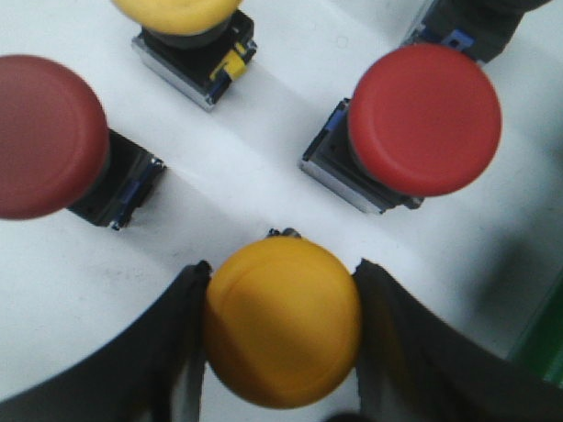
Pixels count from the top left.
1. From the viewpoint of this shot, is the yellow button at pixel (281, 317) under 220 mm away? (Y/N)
Y
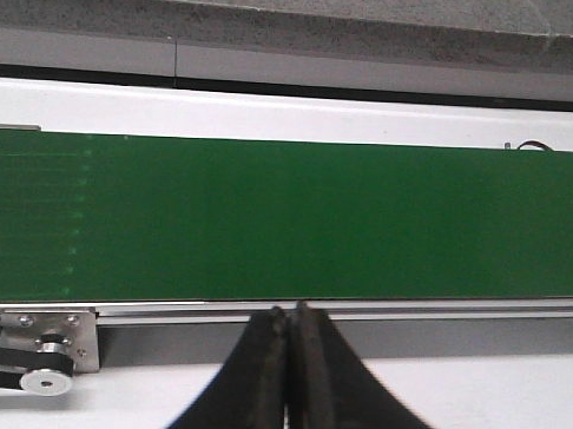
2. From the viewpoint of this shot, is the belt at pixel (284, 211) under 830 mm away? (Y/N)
Y
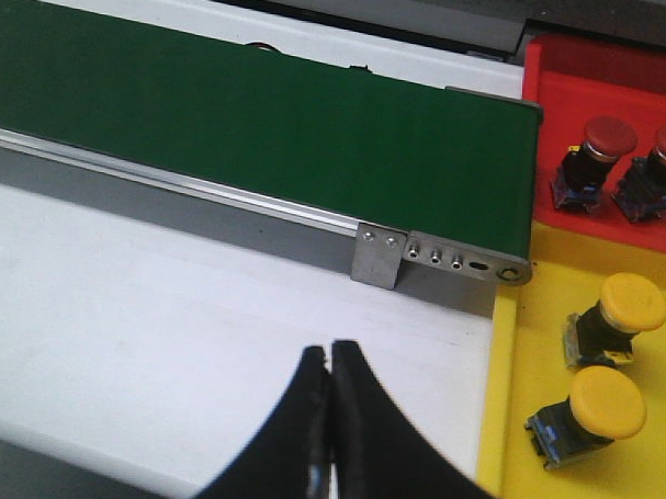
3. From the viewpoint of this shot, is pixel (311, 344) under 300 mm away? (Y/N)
N
